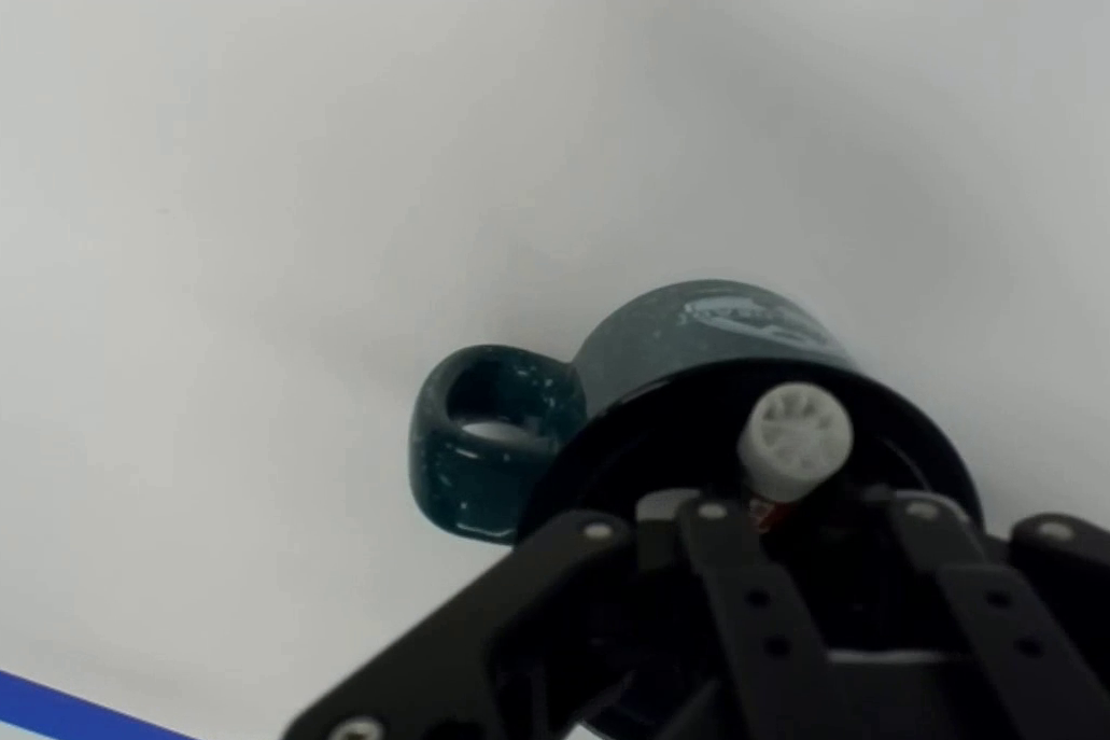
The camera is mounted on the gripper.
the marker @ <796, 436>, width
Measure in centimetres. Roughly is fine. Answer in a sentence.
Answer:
The physical width of the marker @ <796, 436> comes out to 2 centimetres.
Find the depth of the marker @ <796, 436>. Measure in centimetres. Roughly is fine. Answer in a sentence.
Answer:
The marker @ <796, 436> appears at a camera distance of 15 centimetres.
